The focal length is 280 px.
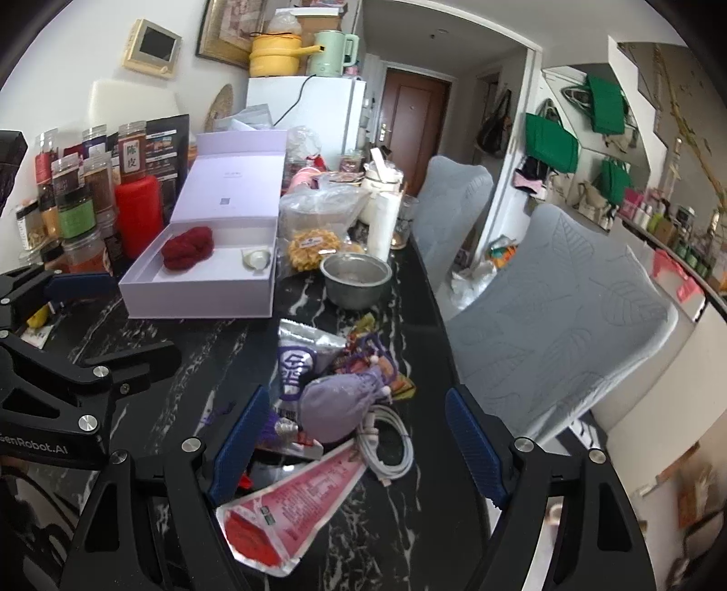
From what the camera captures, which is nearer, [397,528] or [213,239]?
[397,528]

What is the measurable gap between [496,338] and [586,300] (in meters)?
0.22

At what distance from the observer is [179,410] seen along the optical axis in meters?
0.23

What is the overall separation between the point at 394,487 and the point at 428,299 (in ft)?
1.01

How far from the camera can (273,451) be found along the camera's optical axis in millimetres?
214

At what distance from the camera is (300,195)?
48.6cm

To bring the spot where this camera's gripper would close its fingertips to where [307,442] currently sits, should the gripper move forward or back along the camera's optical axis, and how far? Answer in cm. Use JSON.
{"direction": "forward", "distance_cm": 8.9}

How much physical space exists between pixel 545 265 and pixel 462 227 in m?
0.26

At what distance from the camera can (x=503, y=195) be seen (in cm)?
169.8

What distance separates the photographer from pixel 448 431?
10.22 inches

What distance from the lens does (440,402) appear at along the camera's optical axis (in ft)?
0.95

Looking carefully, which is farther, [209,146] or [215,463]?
[209,146]

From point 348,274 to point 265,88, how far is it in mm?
1044

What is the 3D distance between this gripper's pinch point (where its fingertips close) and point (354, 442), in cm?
13.5

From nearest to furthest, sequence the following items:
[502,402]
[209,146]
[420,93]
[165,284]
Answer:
[165,284] → [502,402] → [209,146] → [420,93]

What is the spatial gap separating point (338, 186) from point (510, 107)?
82.12 inches

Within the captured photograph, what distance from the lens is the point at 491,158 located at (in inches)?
73.06

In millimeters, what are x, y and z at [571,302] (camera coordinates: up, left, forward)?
(16, -392, 405)

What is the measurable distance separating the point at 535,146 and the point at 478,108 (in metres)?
1.64

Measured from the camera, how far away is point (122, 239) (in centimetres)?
38.1

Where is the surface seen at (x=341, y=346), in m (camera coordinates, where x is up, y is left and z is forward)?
(-0.034, 0.015, 0.262)

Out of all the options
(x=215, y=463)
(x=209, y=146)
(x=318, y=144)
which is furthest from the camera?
(x=318, y=144)

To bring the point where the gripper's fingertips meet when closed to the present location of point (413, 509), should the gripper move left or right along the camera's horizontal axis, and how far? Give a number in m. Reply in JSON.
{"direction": "right", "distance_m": 0.046}

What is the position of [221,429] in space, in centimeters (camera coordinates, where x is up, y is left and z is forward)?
(-3.9, 4.5, 7.9)

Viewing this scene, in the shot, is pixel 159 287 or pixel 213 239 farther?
pixel 213 239

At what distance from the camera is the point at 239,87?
894 millimetres

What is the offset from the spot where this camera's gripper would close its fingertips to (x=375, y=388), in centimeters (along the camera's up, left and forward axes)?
(-2.6, -1.4, 9.3)
